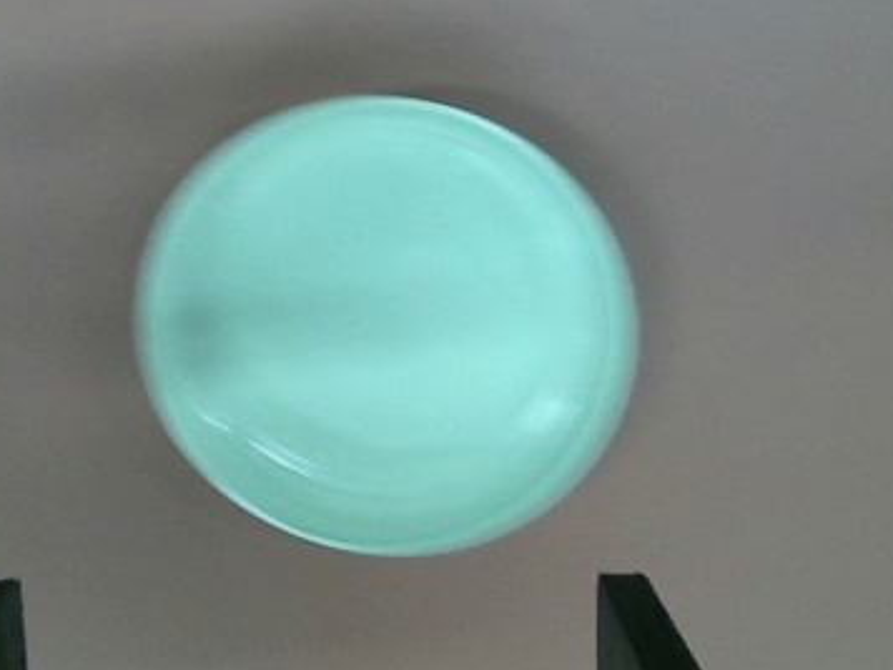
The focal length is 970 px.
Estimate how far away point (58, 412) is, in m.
0.447
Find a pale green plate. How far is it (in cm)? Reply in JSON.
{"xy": [387, 299], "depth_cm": 41.5}
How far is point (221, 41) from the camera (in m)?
0.395
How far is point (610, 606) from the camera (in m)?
0.139
